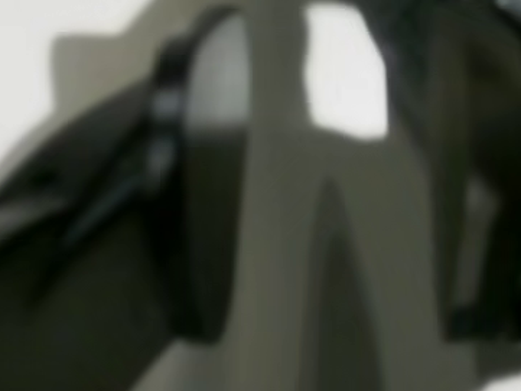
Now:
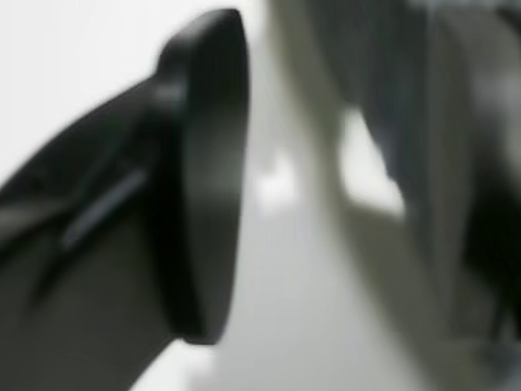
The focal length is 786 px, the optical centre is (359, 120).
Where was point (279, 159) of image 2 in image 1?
hidden
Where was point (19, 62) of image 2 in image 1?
out of view
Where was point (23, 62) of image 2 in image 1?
out of view
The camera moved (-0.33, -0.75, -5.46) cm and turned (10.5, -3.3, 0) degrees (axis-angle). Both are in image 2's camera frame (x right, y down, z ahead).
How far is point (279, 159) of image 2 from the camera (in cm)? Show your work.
Same point in image 1: hidden, so can't triangulate
Estimated depth ≈ 21.5 cm
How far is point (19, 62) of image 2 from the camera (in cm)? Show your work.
Same point in image 1: out of view, so can't triangulate
Estimated depth ≈ 23.3 cm
